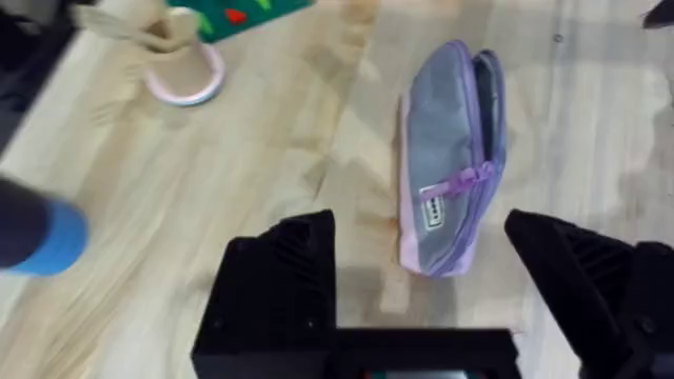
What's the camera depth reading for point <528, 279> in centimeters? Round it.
39 cm
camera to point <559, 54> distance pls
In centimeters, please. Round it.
47 cm
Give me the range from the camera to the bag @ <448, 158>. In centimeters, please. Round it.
34 cm
